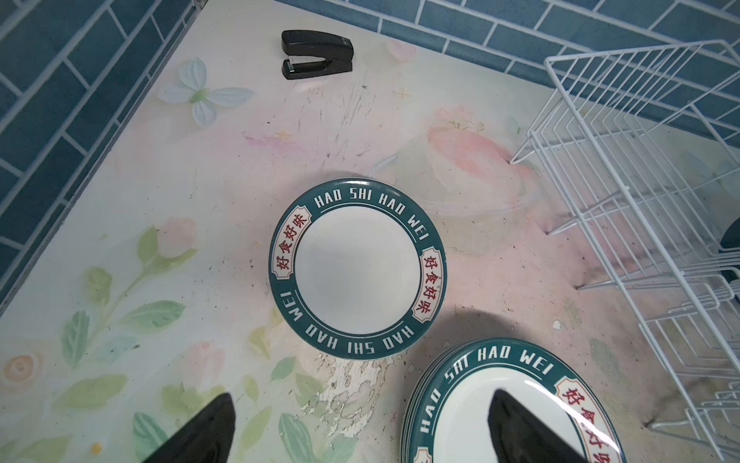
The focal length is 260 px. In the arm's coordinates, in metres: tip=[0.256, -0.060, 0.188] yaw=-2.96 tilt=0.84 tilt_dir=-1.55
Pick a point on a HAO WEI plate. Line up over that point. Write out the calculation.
HAO WEI plate: at (358, 264)
Going straight down, the gripper lands at: (325, 375)
Offset right in the image ≈ 0.030 m
Offset up in the image ≈ 0.103 m
Image right, in the arm's axes = (cos(yaw), sin(yaw)) = (cos(-2.96), sin(-2.96)) = (-0.984, -0.181)
Image up, in the arm's axes = (-sin(yaw), cos(yaw)) = (0.181, -0.984)
Move = offset right × image right + offset up × image up = 0.030 × (-0.984, -0.181) + 0.103 × (0.181, -0.984) = (-0.011, -0.107) m
Goal = tip + move = (0.256, -0.060) + (-0.011, -0.107) = (0.245, -0.167) m
Length of the move = √((-0.011)² + (-0.107)²) = 0.108 m
Lined up already (within 0.02 m)? 0.108 ≥ 0.02, so no
